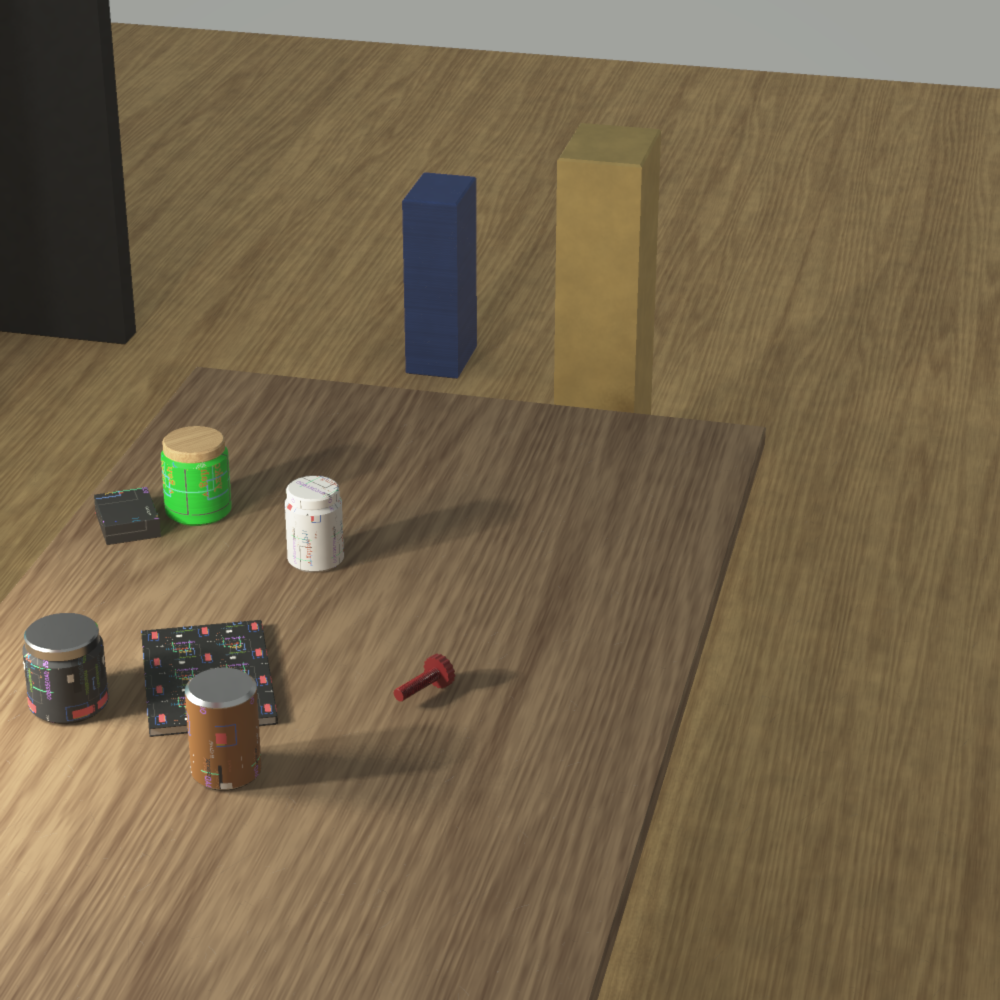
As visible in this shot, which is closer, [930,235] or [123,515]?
[123,515]

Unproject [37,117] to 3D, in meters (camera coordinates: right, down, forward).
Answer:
(-0.992, -0.821, 4.945)

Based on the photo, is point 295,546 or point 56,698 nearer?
point 56,698

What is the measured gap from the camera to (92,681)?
98.59 inches

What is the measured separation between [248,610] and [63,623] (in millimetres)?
275

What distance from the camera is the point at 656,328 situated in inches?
206.53

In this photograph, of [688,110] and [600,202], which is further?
[688,110]

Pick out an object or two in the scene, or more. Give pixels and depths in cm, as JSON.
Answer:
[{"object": "jar", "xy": [314, 524], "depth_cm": 276.6}, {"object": "box", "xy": [127, 516], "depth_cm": 287.2}]

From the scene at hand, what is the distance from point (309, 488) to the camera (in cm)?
277.9

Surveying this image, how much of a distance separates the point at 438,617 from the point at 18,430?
229.3cm

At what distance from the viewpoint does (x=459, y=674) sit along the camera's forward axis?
2606 millimetres

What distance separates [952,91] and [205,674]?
480.6 centimetres

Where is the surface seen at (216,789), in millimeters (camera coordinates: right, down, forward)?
(-296, 302, 2407)

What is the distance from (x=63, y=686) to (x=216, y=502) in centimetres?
46.8

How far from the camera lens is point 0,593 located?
4.21 meters

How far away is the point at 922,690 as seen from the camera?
3.94m

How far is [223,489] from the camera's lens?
289.9cm

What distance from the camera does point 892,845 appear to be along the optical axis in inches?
139.94
